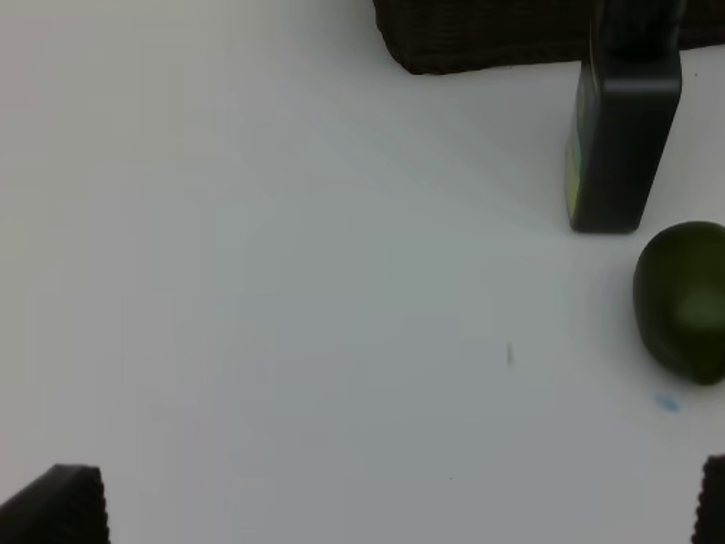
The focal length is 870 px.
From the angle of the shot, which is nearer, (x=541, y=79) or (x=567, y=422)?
(x=567, y=422)

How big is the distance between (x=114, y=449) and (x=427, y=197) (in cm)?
20.1

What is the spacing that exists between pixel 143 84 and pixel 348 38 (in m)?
0.127

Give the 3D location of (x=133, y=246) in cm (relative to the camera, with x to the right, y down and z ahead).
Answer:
(-11.9, -1.3, 45.4)

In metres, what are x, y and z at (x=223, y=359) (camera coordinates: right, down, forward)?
(-0.066, 0.041, 0.413)

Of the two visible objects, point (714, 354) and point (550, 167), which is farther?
point (550, 167)

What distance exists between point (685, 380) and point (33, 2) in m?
0.458

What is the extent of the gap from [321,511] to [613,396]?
140 millimetres

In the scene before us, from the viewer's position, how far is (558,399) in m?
0.393

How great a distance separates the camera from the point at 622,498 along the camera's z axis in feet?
1.198

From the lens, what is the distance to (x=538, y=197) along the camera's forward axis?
0.461 m

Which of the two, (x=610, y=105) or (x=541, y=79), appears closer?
(x=610, y=105)

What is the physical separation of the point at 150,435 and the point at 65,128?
0.206 meters

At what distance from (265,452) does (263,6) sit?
0.305 meters

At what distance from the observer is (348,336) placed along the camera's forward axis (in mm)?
417

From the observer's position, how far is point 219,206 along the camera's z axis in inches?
18.42

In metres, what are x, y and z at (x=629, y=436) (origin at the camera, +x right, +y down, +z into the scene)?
(0.117, 0.072, 0.381)

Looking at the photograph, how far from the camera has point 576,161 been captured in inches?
17.00

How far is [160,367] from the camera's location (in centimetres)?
41.2

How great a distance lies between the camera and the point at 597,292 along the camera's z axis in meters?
0.424

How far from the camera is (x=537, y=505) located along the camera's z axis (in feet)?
1.197
